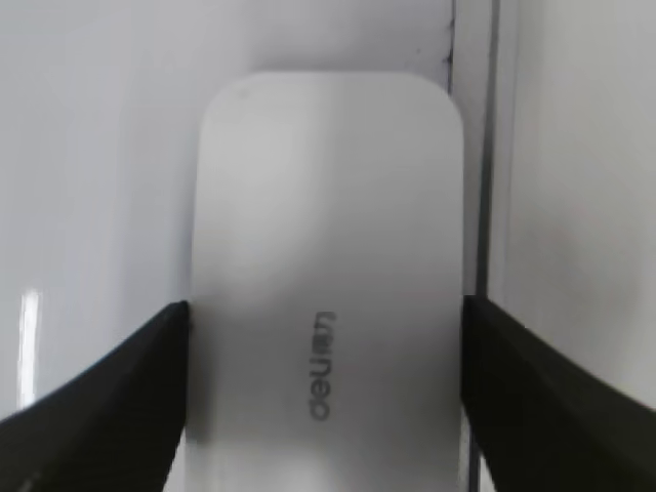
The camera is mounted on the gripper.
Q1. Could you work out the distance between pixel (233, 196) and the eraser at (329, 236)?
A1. Around 24mm.

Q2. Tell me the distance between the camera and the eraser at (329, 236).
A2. Around 110mm.

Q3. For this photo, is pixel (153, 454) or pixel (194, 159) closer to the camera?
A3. Pixel (153, 454).

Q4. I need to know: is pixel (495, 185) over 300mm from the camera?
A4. No.

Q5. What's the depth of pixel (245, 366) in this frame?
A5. Around 109mm.

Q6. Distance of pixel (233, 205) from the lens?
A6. Around 113mm.

